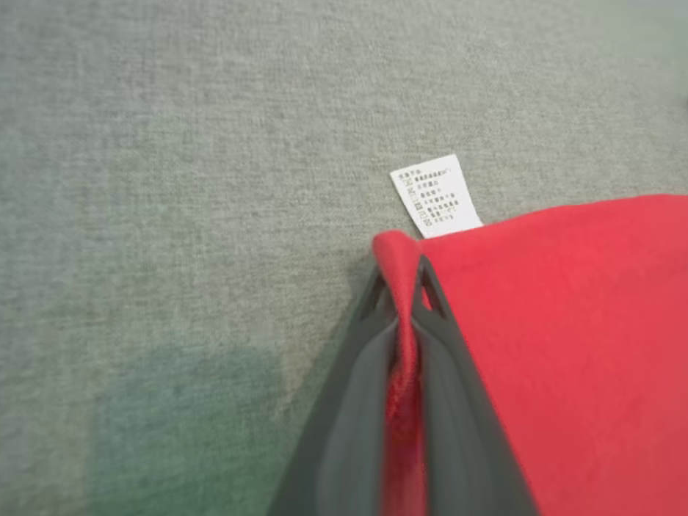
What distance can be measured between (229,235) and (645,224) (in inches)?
6.19

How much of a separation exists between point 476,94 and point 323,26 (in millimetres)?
62

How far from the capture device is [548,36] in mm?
157

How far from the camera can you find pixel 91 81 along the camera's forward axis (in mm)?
101

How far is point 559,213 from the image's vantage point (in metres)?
0.125

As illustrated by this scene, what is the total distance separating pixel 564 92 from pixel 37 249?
0.191m

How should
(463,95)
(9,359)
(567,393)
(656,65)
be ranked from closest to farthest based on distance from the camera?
1. (9,359)
2. (567,393)
3. (463,95)
4. (656,65)

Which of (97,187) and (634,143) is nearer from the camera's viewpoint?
(97,187)

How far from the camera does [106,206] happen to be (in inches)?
3.65

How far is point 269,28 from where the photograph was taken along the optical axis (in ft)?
0.394

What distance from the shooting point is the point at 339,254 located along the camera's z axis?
0.102 meters

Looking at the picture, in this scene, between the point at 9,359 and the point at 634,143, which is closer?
the point at 9,359

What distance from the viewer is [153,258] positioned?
0.301 ft

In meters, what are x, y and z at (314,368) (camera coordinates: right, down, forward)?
(-0.007, 0.028, 0.093)

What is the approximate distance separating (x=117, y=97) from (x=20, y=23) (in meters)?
0.034

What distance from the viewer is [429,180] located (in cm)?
11.7

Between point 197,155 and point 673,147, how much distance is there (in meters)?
0.217

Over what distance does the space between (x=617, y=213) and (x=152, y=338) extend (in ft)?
0.537

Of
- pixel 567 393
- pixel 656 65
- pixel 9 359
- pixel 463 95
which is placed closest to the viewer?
pixel 9 359

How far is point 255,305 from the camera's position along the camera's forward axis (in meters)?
0.094

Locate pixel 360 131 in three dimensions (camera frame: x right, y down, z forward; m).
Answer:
(0.006, -0.041, 0.116)

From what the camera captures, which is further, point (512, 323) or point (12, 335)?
point (512, 323)

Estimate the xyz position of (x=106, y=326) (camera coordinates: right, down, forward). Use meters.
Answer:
(-0.052, 0.015, 0.086)
